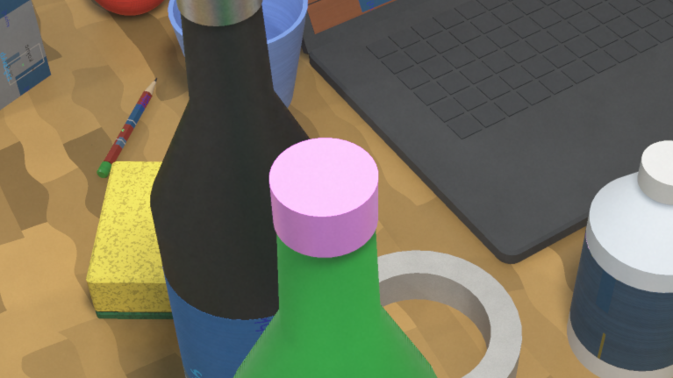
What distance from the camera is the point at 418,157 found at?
0.729 m

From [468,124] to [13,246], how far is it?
29.4cm

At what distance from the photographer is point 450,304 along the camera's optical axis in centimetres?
66.2

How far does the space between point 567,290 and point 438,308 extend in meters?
0.076

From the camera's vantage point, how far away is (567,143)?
0.735 meters

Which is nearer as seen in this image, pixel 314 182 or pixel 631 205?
pixel 314 182

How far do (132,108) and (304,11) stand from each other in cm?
14.3

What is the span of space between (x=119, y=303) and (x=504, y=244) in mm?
224

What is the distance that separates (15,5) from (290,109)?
7.53 inches

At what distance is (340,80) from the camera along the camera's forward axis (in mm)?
781

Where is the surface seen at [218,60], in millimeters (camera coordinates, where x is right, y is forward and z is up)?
(-41, 403, 45)

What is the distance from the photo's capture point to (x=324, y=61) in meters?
0.795

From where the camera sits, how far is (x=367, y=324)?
351 mm

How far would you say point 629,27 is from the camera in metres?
0.810

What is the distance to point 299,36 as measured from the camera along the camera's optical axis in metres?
0.734

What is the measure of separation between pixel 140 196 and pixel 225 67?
288mm

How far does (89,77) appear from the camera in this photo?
0.807 meters

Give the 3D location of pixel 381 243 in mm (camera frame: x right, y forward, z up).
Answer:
(27, 697, -33)

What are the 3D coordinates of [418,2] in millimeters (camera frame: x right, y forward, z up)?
(59, 835, 135)
